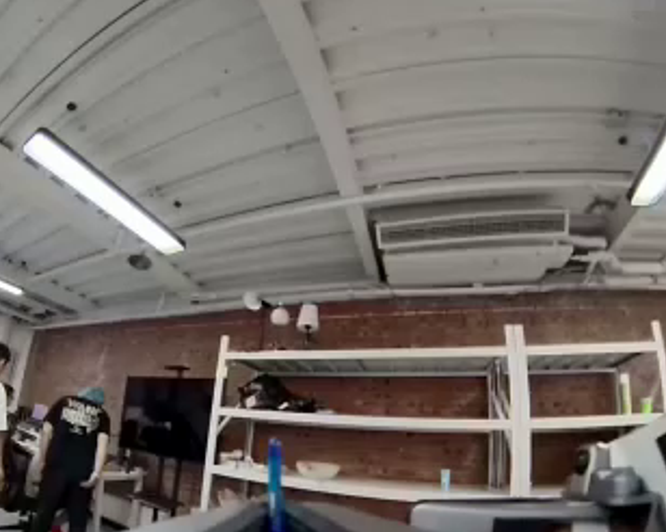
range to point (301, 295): 10.0 feet
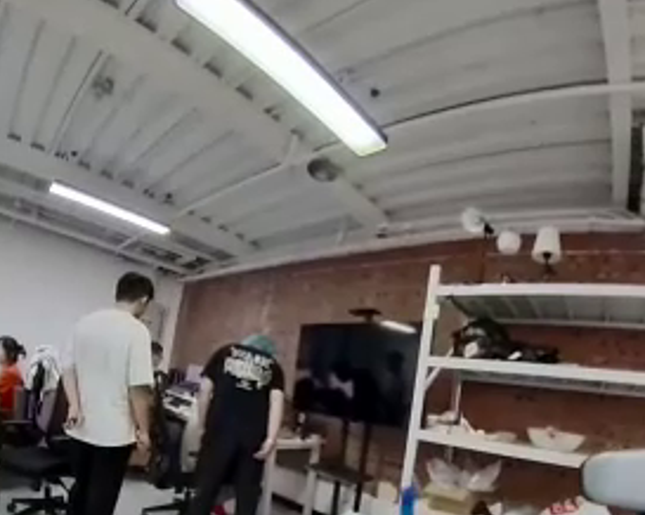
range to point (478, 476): 4.6 feet
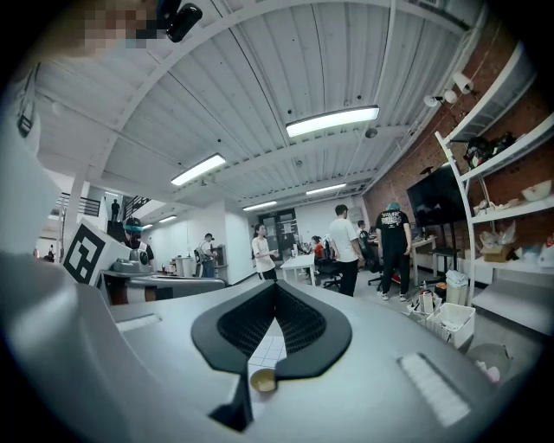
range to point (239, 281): 13.5 feet
